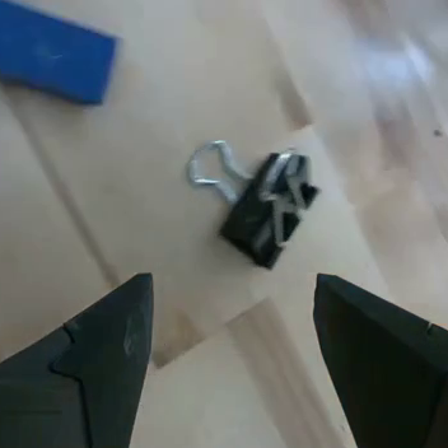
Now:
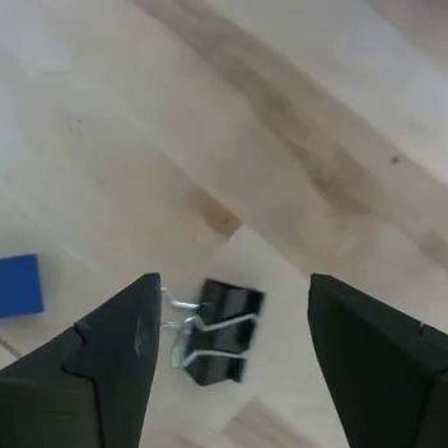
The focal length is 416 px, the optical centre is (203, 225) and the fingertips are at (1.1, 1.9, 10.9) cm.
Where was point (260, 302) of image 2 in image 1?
[312, 195]
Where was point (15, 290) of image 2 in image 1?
[79, 67]
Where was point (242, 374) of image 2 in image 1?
[274, 264]
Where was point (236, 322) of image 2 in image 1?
[290, 203]
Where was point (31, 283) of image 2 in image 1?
[99, 68]
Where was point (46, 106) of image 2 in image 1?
out of view
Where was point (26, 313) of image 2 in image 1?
[74, 100]
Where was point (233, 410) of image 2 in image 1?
[246, 305]
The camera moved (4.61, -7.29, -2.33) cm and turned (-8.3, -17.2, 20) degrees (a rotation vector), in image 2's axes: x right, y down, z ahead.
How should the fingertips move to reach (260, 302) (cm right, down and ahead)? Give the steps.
Same point in image 1: (312, 195)
Lens distortion: small
With the camera's turn undone = (312, 195) rotated by (8.3, 17.2, -20) degrees = (433, 60)
Disparity in y = 60 - 302 = -242 px
Pixels from centre = 60 - 225 = -165 px
Depth = (focal length * move down - pixels from centre * move ahead) / disparity = (416 * (-7.29) - (-165) * (-2.33)) / (-242) = (-3032.64 - 384.45) / (-242) = -3417.09 / (-242) = 14.1 cm
Right of the camera = (x - centre x) * depth / focal length = (260 - 203) * 14.1 / 416 = 1.9 cm
Down from the camera = (y - centre y) * depth / focal length = (302 - 225) * 14.1 / 416 = 2.6 cm
Offset = (right, down, depth) - fingertips = (1.9, 2.6, 14.1) - (1.1, 1.9, 10.9) = (0.8, 0.7, 3.2) cm
Between the fingers? no
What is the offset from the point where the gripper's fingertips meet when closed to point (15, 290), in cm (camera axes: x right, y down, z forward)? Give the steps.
Same point in image 1: (79, 67)
Lens distortion: small
With the camera's turn undone = (79, 67) rotated by (8.3, 17.2, -20) degrees = (146, 39)
Disparity in y = 39 - 290 = -251 px
Pixels from centre = 39 - 225 = -186 px
Depth = (focal length * move down - pixels from centre * move ahead) / disparity = (416 * (-7.29) - (-186) * (-2.33)) / (-251) = (-3032.64 - 433.38) / (-251) = -3466.02 / (-251) = 13.8 cm
Right of the camera = (x - centre x) * depth / focal length = (15 - 203) * 13.8 / 416 = -6.2 cm
Down from the camera = (y - centre y) * depth / focal length = (290 - 225) * 13.8 / 416 = 2.2 cm
Offset = (right, down, depth) - fingertips = (-6.2, 2.2, 13.8) - (1.1, 1.9, 10.9) = (-7.3, 0.3, 2.9) cm
Between the fingers? no
